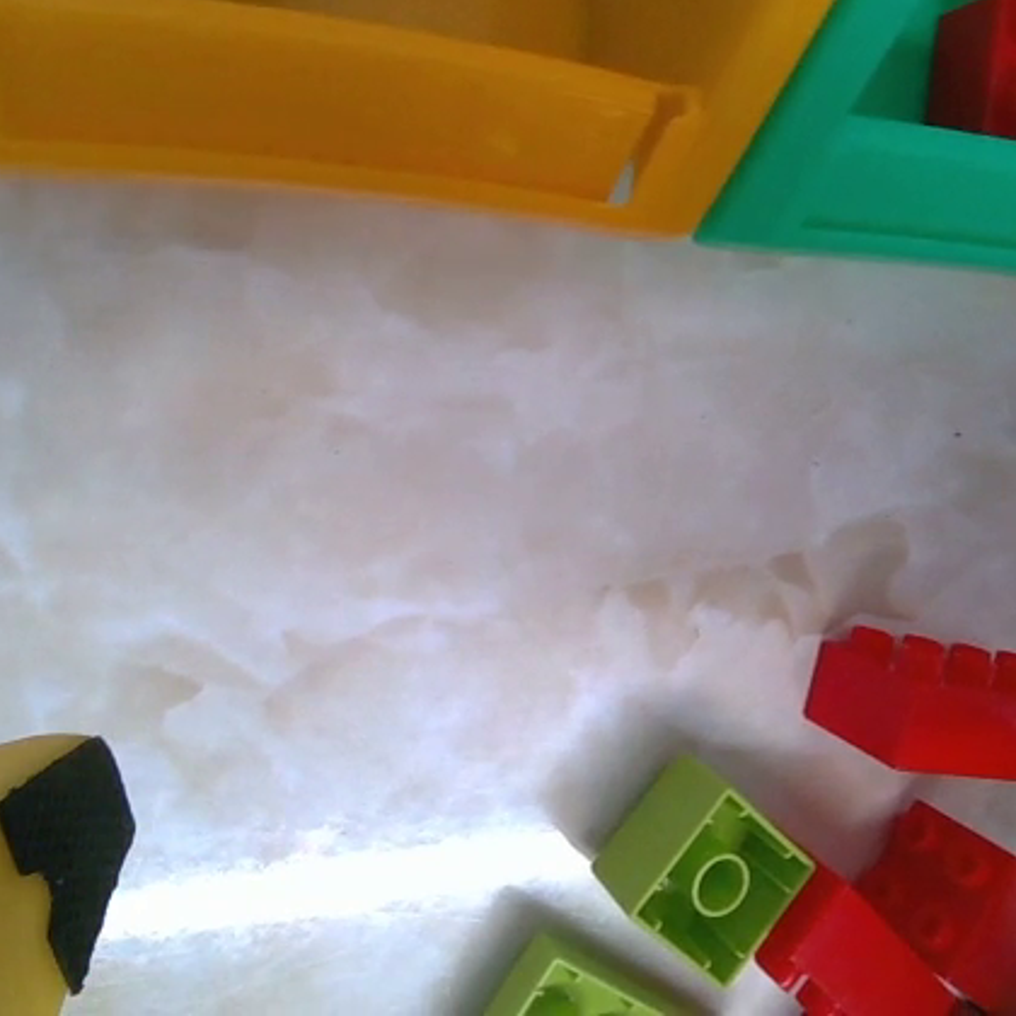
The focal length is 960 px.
Query: If the arm is centered on the light green lego near (695, 864) and needs to be centered on the small red lego near (963, 712), does it move left or right in the camera view?
Result: right
Query: Which side edge of the image does the light green lego near (695, 864) manage to be nearer to than the small red lego near (963, 712), left or right?
Result: left
